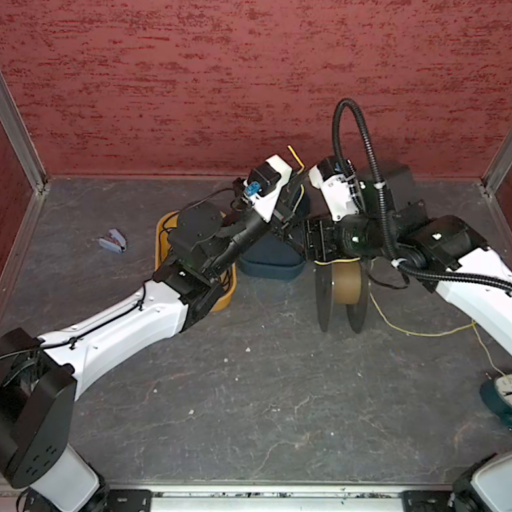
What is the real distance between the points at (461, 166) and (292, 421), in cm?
80.3
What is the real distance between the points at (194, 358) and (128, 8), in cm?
69.3
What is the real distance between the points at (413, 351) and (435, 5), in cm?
67.5
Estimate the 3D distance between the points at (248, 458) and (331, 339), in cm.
28.0
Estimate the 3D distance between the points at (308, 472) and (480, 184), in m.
0.863
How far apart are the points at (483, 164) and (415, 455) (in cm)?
76.0
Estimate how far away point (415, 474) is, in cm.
80.5
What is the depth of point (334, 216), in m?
0.679
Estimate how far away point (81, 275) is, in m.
1.060
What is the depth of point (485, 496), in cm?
63.6
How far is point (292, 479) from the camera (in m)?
0.802
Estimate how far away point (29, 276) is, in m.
1.060
